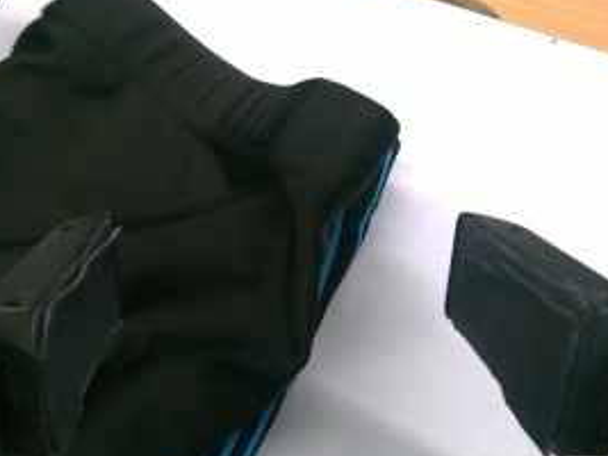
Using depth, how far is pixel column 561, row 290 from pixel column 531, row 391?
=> The distance separating pixel column 561, row 290 and pixel column 531, row 391 is roughly 17 mm.
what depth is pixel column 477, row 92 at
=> Looking through the camera, pixel column 477, row 92 is about 220 mm away.
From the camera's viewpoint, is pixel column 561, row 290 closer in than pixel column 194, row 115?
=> yes
